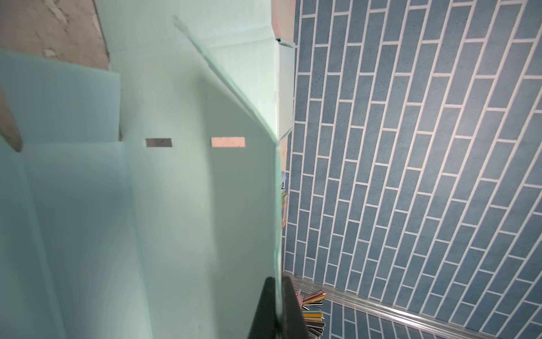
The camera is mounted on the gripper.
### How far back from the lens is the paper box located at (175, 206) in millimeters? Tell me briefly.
146 mm or so.

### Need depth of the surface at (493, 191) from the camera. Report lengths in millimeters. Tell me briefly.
About 487 mm.

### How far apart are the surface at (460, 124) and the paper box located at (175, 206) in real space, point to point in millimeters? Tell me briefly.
Roughly 635 mm.

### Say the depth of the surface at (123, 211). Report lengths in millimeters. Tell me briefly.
Around 140 mm.

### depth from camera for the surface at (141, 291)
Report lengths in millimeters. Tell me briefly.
Looks like 158 mm.

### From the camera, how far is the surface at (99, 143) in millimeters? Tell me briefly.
Close to 122 mm.

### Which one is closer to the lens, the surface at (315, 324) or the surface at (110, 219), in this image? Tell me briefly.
The closer one is the surface at (110, 219).

